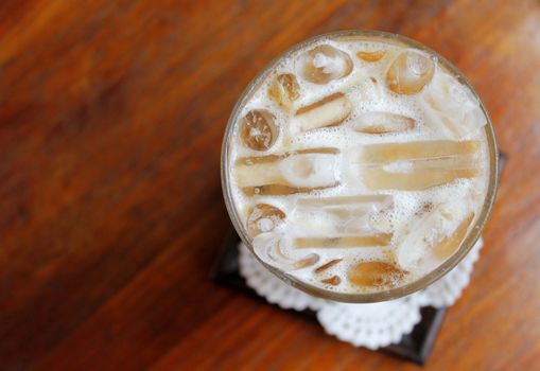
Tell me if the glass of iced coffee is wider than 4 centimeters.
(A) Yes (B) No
A

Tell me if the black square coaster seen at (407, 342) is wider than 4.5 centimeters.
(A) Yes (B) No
A

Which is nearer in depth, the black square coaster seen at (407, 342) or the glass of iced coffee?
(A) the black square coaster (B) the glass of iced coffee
B

